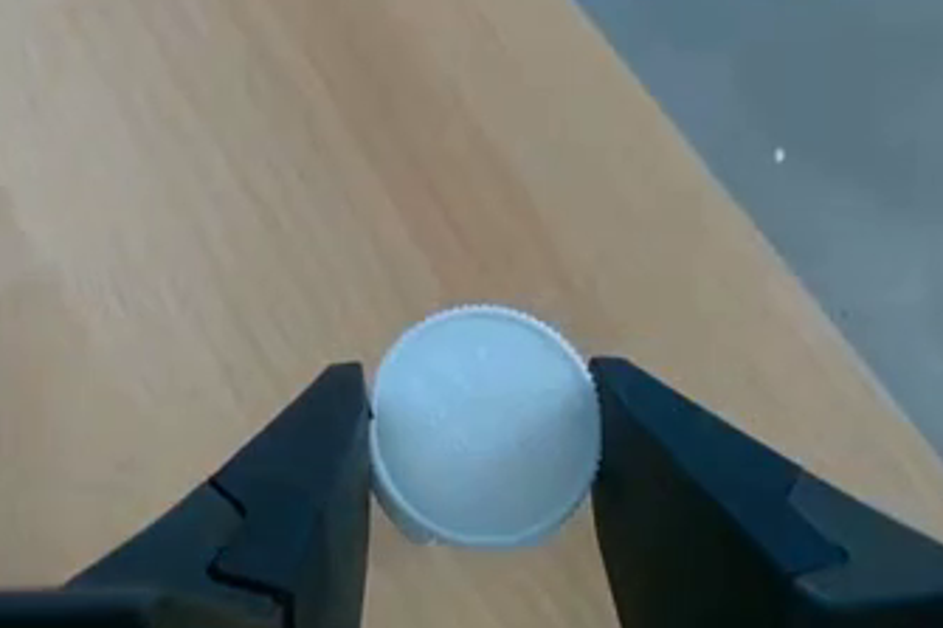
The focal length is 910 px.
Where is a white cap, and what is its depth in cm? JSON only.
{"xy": [482, 401], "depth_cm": 10.0}
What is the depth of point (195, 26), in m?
0.181
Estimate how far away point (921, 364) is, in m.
1.154
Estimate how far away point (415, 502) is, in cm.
9.7
